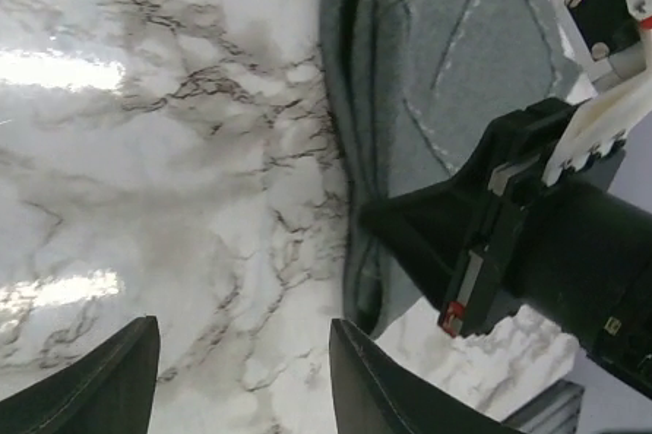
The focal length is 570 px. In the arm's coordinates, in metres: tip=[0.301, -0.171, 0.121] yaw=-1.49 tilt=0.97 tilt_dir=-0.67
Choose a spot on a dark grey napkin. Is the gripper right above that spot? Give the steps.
Dark grey napkin: at (440, 32)
Going straight down, the gripper lands at: (60, 263)
Gap right in the image ≈ 0.267 m
Gap up in the image ≈ 0.112 m
Image right, in the arm's axes = (cos(yaw), sin(yaw)) = (cos(-1.49), sin(-1.49)) = (0.081, -0.997)
Image up, in the arm's axes = (-sin(yaw), cos(yaw)) = (0.997, 0.081)
Move = gap right · image right + gap up · image up = 0.267 · (0.081, -0.997) + 0.112 · (0.997, 0.081) = (0.133, -0.257) m
Target = tip + move = (0.301, -0.171) + (0.133, -0.257) = (0.434, -0.428) m
Distance to move = √(0.133² + (-0.257)²) = 0.289 m
Lined up (within 0.02 m)? 0.289 ≥ 0.02, so no
